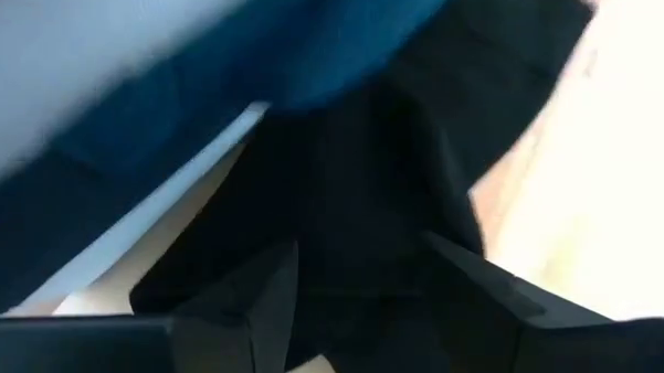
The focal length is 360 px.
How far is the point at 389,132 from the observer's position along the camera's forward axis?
0.525 feet

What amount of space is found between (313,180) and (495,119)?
0.303 ft

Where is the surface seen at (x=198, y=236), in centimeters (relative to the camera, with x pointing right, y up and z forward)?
(-5.3, -2.0, 14.1)

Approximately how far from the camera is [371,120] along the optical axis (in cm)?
16.2

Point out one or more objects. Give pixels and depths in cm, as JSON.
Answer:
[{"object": "black cloth", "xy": [371, 160], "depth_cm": 15.6}]

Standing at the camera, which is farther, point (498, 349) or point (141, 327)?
point (498, 349)

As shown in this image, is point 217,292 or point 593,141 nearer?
point 217,292

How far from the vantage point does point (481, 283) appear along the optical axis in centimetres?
7.2

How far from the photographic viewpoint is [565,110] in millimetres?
172

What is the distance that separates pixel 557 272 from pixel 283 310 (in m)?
0.12

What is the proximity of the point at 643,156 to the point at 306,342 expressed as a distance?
17.1cm

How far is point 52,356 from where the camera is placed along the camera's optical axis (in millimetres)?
35

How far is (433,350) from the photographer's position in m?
0.13

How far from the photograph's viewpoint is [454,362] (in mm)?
82

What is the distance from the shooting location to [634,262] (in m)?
0.15

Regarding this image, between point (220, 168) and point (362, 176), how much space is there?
0.06 metres

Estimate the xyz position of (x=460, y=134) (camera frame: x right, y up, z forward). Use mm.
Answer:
(60, 24, 167)

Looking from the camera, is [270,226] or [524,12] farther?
[524,12]
